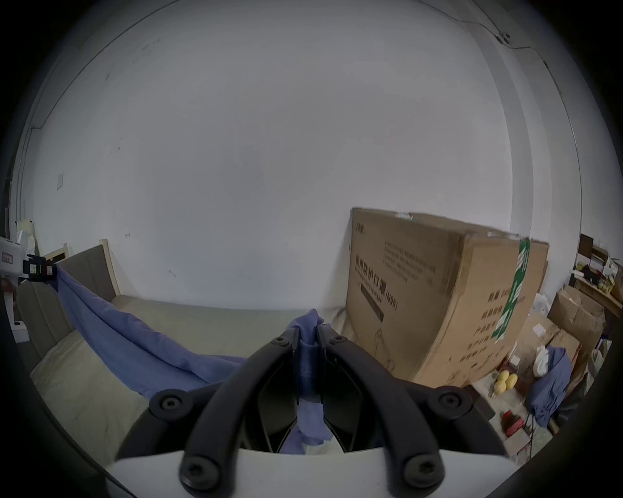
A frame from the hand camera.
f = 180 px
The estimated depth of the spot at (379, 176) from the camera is 75.5 cm.
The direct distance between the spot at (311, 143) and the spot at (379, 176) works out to 33.4 cm.
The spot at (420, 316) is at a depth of 30.7 cm.
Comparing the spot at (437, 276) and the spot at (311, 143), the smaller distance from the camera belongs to the spot at (437, 276).
